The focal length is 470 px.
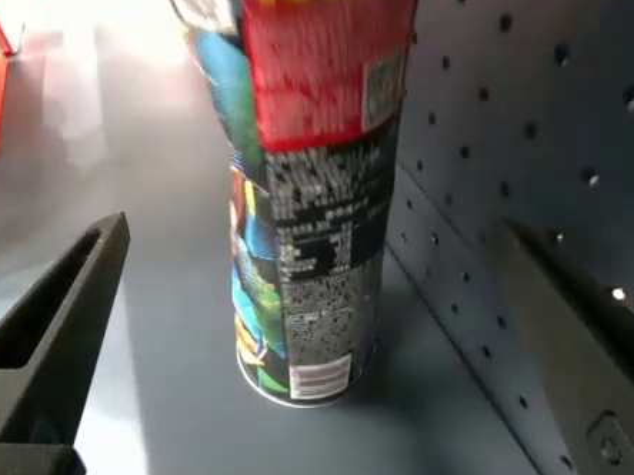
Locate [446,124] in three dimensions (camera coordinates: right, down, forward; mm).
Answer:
(54, -47, 204)

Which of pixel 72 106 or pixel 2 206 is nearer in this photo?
pixel 2 206

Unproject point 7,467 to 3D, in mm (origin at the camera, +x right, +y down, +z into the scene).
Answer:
(-40, 30, 57)

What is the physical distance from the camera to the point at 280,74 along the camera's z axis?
4.20 inches

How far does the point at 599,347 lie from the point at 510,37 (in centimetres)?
11.2

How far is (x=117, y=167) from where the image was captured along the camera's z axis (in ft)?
1.094

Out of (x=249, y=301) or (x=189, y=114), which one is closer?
(x=249, y=301)

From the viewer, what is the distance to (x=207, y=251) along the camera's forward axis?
11.23 inches

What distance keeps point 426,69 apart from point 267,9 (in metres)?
0.127

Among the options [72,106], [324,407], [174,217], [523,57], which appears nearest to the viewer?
[523,57]

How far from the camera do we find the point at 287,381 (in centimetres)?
19.2

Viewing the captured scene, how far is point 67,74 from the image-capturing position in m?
0.418

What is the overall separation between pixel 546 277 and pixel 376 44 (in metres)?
0.063

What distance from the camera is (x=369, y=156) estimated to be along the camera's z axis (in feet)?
0.422

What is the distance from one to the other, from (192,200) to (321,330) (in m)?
0.175

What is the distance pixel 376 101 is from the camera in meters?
0.119

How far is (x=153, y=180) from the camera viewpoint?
32.5 centimetres

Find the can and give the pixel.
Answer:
[314,201]
